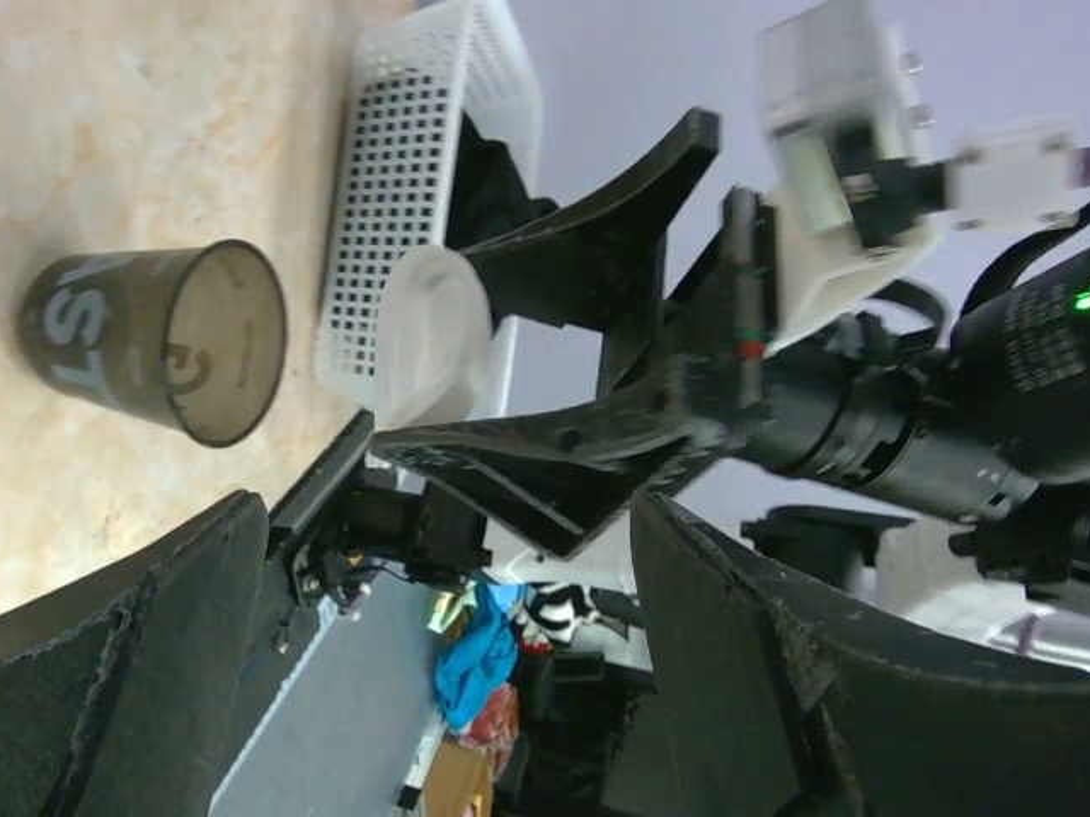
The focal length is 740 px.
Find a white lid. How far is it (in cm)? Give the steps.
Pixel: (435, 322)
Endpoints: (377, 336), (489, 339)
Size in pixels = sqrt((489 - 377)^2 + (339 - 336)^2) = 112 px
Real size: about 4.0 cm
Distance from the camera = focal length * real size / size in pixels = 740 * 4.0 / 112 = 26.4 cm
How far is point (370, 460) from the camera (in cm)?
67.9
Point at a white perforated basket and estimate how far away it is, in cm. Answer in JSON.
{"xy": [440, 63], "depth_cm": 50.6}
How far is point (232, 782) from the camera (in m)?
0.537
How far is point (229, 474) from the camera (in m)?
0.489
